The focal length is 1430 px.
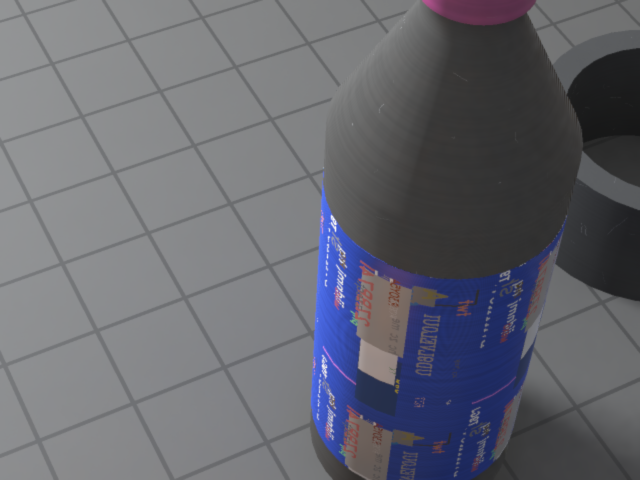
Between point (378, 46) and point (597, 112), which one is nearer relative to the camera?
point (378, 46)

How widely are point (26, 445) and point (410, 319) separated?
0.16m

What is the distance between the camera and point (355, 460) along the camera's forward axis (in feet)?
1.49

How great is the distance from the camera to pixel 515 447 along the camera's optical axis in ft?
1.59

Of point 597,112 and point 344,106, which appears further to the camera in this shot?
point 597,112

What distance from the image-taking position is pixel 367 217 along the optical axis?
36.8 cm

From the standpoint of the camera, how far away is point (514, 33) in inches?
13.41

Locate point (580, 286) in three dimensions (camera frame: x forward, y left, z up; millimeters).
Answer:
(531, -97, -17)

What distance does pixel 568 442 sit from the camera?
1.599ft

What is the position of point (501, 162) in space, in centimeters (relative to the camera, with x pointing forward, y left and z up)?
(35.1, -4.5, 1.9)

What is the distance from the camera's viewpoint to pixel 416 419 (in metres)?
0.42

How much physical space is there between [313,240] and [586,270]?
10.2cm

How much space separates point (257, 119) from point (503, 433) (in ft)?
0.62

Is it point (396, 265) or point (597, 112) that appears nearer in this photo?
point (396, 265)

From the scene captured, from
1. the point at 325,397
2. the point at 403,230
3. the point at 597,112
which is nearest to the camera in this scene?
the point at 403,230

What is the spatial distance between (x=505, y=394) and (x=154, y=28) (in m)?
0.26

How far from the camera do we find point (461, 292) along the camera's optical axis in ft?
1.24

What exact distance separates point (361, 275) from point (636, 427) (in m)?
0.15

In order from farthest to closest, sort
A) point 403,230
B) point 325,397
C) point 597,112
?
point 597,112
point 325,397
point 403,230

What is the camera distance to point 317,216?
549 millimetres

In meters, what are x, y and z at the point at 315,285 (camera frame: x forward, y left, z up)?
(0.527, 0.002, -0.017)

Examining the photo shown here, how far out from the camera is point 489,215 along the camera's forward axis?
1.168 ft

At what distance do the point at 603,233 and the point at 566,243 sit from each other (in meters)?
0.02
